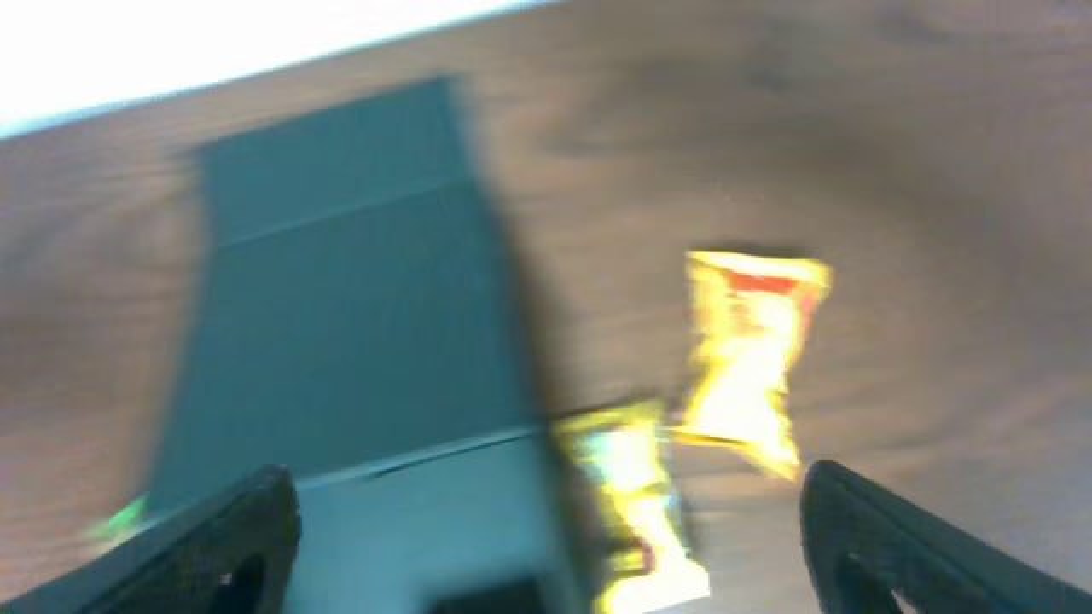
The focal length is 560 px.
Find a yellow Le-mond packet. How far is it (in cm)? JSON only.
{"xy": [756, 292], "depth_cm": 33.6}
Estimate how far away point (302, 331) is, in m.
0.312
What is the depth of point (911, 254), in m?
0.331
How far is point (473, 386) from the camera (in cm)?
27.0
